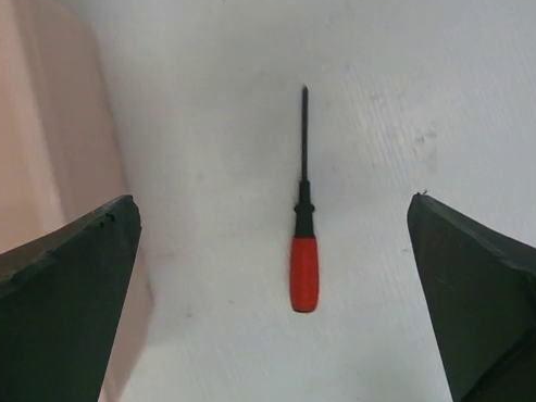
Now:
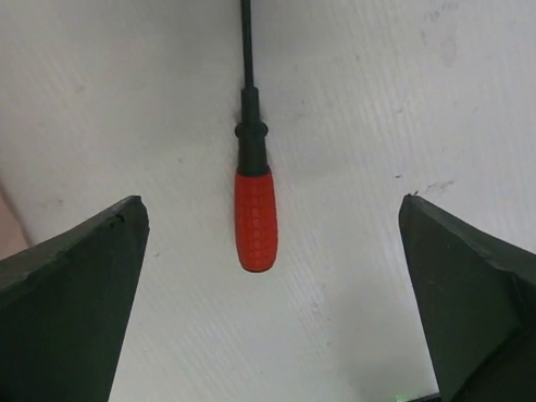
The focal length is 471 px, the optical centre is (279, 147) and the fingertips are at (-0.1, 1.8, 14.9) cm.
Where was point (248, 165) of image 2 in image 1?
[300, 231]
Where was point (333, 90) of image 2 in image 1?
[358, 185]
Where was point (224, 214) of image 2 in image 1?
[282, 270]
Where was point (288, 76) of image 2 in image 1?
[329, 176]
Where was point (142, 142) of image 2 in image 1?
[233, 217]
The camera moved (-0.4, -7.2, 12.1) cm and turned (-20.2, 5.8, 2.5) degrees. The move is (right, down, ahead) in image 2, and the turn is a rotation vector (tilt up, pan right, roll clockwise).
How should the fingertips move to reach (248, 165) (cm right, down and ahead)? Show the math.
In image 1: (300, 231)
Lens distortion: small
Corrected for the turn = (300, 231) rotated by (20.2, -5.8, -2.5) degrees = (252, 63)
Parallax in y = 63 - 165 = -102 px
Pixels from centre = 63 - 147 = -84 px
Depth = (focal length · move down - pixels from centre · move ahead) / parallax = (471 · (-7.2) - (-84) · 12.1) / (-102) = (-3391.2 - (-1016.4)) / (-102) = -2374.8 / (-102) = 23.3 cm
Right of the camera = (x - centre x) · depth / focal length = (248 - 279) · 23.3 / 471 = -1.5 cm
Down from the camera = (y - centre y) · depth / focal length = (165 - 147) · 23.3 / 471 = 0.9 cm
Offset = (right, down, depth) - fingertips = (-1.5, 0.9, 23.3) - (-0.1, 1.8, 14.9) = (-1.4, -0.9, 8.4) cm
Between the fingers? no
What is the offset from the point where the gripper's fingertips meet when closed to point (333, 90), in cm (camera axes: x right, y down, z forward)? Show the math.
In image 1: (358, 185)
Lens distortion: small
Corrected for the turn = (358, 185) rotated by (20.2, -5.8, -2.5) degrees = (309, 13)
Parallax in y = 13 - 90 = -77 px
Pixels from centre = 13 - 147 = -134 px
Depth = (focal length · move down - pixels from centre · move ahead) / parallax = (471 · (-7.2) - (-134) · 12.1) / (-77) = (-3391.2 - (-1621.4)) / (-77) = -1769.8 / (-77) = 23.0 cm
Right of the camera = (x - centre x) · depth / focal length = (333 - 279) · 23.0 / 471 = 2.6 cm
Down from the camera = (y - centre y) · depth / focal length = (90 - 147) · 23.0 / 471 = -2.8 cm
Offset = (right, down, depth) - fingertips = (2.6, -2.8, 23.0) - (-0.1, 1.8, 14.9) = (2.7, -4.6, 8.1) cm
Between the fingers? no
